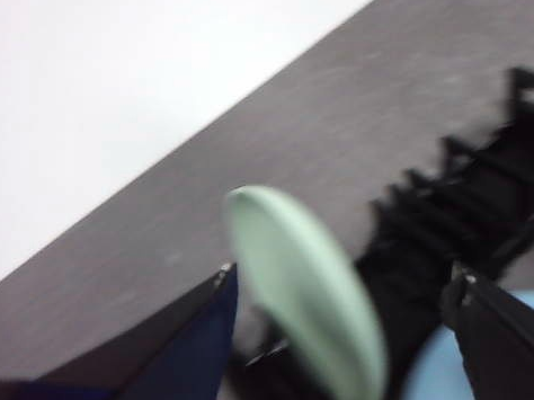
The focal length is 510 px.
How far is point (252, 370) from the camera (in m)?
0.466
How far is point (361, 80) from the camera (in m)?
0.761
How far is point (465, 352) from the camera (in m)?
0.119
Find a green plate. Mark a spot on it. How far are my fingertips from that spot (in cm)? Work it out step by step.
Where the fingertips would meet: pixel (348, 300), depth: about 12.3 cm
Green plate: pixel (304, 309), depth: about 45.7 cm
Forward = object depth - fingertip depth = 45.7 - 12.3 = 33.4 cm
Right of the fingertips: about -3.6 cm
Down from the fingertips: about 8.8 cm
Straight-line distance = sqrt(forward^2 + right^2 + down^2) = sqrt(33.4^2 + (-3.6)^2 + 8.8^2) = 34.7 cm
